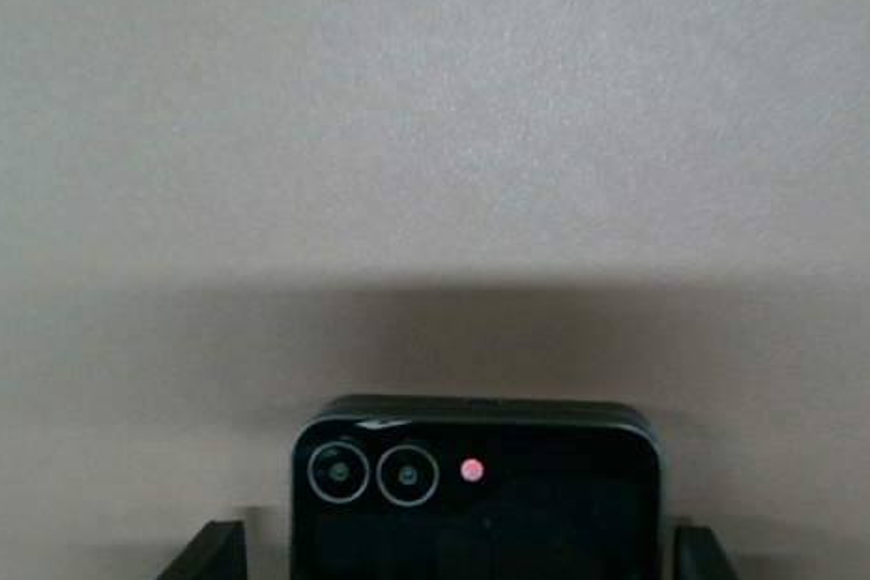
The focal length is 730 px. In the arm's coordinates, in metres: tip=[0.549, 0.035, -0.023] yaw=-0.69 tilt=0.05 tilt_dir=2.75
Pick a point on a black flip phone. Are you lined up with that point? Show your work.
Black flip phone: pixel (478, 558)
Going straight down, the gripper lands at: (461, 542)
Error right in the picture ≈ 0.007 m
Error up in the picture ≈ 0.012 m (measured parallel to the ground, though from here the point appears below the landing spot)
Picture right, in the arm's axes = (cos(yaw), sin(yaw)) = (cos(-0.69), sin(-0.69)) = (0.771, -0.637)
Picture up, in the arm's axes = (-sin(yaw), cos(yaw)) = (0.637, 0.771)
Move = error right × picture right + error up × picture up = 0.007 × (0.771, -0.637) + 0.012 × (0.637, 0.771) = (0.013, 0.005) m
Target = tip + move = (0.549, 0.035) + (0.013, 0.005) = (0.562, 0.040) m
Distance to move = √(0.013² + 0.005²) = 0.014 m
Lined up (within 0.02 m)? 0.014 < 0.02, so yes
